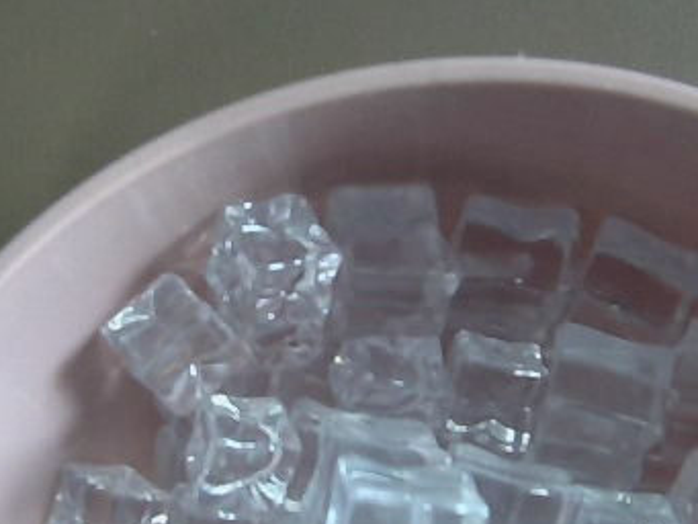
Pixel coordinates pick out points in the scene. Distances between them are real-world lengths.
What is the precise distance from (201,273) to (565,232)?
0.070 m

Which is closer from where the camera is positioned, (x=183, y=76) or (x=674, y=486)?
(x=674, y=486)

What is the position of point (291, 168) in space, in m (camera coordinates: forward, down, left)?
(0.160, -0.016, 0.010)

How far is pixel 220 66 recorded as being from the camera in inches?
9.12

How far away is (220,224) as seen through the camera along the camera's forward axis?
0.564ft

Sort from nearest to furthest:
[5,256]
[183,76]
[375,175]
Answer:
[5,256] < [375,175] < [183,76]

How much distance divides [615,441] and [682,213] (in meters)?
0.045

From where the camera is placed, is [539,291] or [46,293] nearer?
[46,293]

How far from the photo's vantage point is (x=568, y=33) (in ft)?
0.748

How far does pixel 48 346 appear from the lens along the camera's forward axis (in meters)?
0.166

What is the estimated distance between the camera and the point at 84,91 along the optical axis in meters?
0.233

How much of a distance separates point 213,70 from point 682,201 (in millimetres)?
118

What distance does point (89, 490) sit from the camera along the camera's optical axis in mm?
193

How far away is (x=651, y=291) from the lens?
18.3 cm

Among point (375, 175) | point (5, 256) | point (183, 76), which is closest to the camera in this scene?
point (5, 256)

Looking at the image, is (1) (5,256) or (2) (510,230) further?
(2) (510,230)

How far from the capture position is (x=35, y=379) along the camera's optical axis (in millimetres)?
170

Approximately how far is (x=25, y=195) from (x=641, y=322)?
0.486ft

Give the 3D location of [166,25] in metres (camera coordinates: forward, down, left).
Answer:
(0.232, -0.057, 0.044)

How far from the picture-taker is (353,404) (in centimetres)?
18.2

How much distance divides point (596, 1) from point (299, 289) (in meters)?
0.107

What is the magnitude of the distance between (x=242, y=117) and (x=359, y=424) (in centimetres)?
7.1

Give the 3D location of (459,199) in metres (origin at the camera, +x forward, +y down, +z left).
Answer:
(0.183, -0.012, -0.021)
